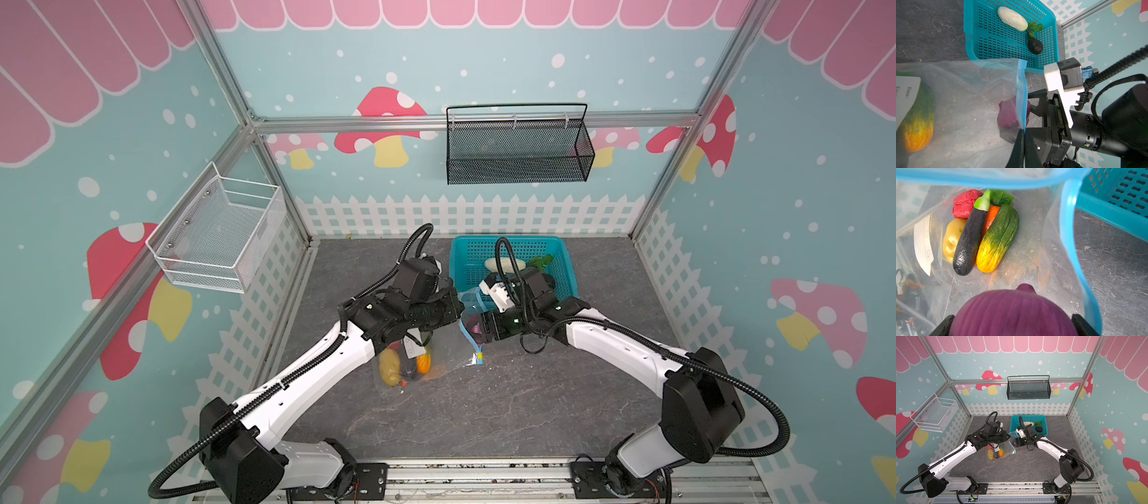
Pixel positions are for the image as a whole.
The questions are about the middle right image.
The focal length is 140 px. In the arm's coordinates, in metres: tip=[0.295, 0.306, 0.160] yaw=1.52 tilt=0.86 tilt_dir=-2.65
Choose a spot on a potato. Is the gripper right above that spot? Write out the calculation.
Potato: at (951, 240)
Where the gripper would land: (1062, 300)
Gap right in the picture ≈ -0.195 m
Gap up in the picture ≈ 0.102 m
Picture right, in the arm's axes = (cos(yaw), sin(yaw)) = (cos(1.52), sin(1.52)) = (0.051, 0.999)
Picture up, in the arm's axes = (-sin(yaw), cos(yaw)) = (-0.999, 0.051)
Move = gap right × picture right + gap up × picture up = -0.195 × (0.051, 0.999) + 0.102 × (-0.999, 0.051) = (-0.112, -0.190) m
New position = tip + move = (0.295, 0.306) + (-0.112, -0.190) = (0.183, 0.116) m
Length of the move = √((-0.112)² + (-0.190)²) = 0.221 m
Lined up (within 0.02 m)? 0.221 ≥ 0.02, so no
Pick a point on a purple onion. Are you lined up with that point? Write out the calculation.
Purple onion: at (1016, 333)
Where the gripper would land: (1062, 300)
Gap right in the picture ≈ 0.021 m (as if seen from straight overhead; perspective puts the point's pixel left of the landing spot)
Gap up in the picture ≈ 0.006 m (as if seen from straight overhead; perspective puts the point's pixel below the landing spot)
Picture right, in the arm's axes = (cos(yaw), sin(yaw)) = (cos(1.52), sin(1.52)) = (0.051, 0.999)
Picture up, in the arm's axes = (-sin(yaw), cos(yaw)) = (-0.999, 0.051)
Move = gap right × picture right + gap up × picture up = 0.021 × (0.051, 0.999) + 0.006 × (-0.999, 0.051) = (-0.005, 0.021) m
New position = tip + move = (0.295, 0.306) + (-0.005, 0.021) = (0.290, 0.327) m
Length of the move = √((-0.005)² + 0.021²) = 0.022 m
Lined up (within 0.02 m)? 0.022 ≥ 0.02, so no
